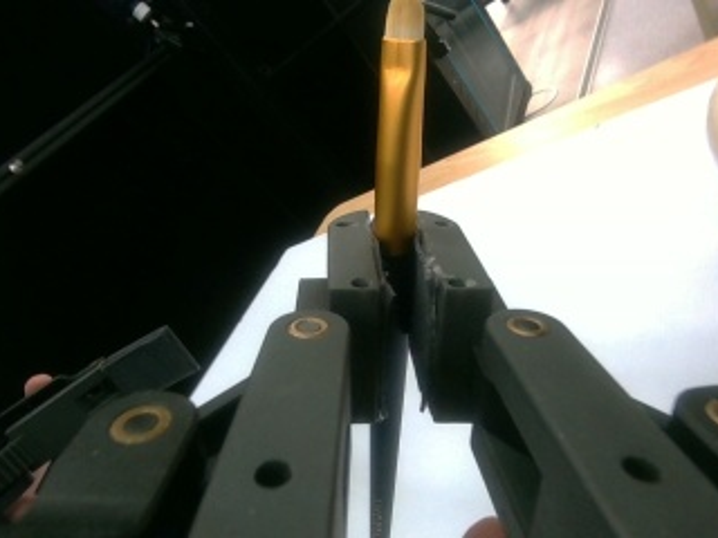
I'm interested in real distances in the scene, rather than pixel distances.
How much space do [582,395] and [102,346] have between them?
1240 mm

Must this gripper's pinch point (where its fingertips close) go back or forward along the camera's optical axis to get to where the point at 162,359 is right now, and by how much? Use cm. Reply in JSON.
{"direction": "forward", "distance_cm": 10.0}

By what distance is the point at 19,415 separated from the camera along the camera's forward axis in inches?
8.23

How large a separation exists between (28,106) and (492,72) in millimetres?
1575

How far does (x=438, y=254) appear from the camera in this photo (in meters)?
0.09

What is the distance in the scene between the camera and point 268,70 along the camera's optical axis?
145.4 centimetres

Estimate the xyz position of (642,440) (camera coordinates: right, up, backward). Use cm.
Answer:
(3.1, -1.9, -5.4)

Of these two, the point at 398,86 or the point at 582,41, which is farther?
the point at 582,41

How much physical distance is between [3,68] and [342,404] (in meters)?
1.37

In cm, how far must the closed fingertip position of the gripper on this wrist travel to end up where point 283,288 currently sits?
45.7

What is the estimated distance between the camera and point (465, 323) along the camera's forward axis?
0.08 m

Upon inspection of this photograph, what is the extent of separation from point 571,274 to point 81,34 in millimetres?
1367

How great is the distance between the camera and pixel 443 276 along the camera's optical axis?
0.08 m

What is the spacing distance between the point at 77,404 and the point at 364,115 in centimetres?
140.1

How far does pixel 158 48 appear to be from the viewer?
1326mm

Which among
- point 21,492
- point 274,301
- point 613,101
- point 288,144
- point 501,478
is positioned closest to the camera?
point 501,478

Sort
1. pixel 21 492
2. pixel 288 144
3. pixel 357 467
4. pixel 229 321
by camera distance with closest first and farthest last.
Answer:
pixel 21 492 → pixel 357 467 → pixel 229 321 → pixel 288 144

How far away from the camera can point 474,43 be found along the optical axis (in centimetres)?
184.2

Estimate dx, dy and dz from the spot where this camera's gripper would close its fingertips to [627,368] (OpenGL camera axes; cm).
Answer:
(11.4, -3.9, -11.0)

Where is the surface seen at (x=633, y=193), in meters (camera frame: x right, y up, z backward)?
(0.168, 0.046, -0.298)

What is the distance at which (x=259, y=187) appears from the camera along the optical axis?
1.55 meters

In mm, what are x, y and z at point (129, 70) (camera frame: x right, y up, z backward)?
(-607, 524, -1274)

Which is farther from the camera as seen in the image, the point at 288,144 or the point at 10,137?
the point at 288,144

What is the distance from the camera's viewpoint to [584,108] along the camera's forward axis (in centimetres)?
44.3

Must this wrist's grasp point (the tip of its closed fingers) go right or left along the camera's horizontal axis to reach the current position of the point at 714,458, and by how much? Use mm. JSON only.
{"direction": "right", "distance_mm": 33}

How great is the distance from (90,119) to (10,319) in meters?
0.51

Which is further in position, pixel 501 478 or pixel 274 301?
pixel 274 301
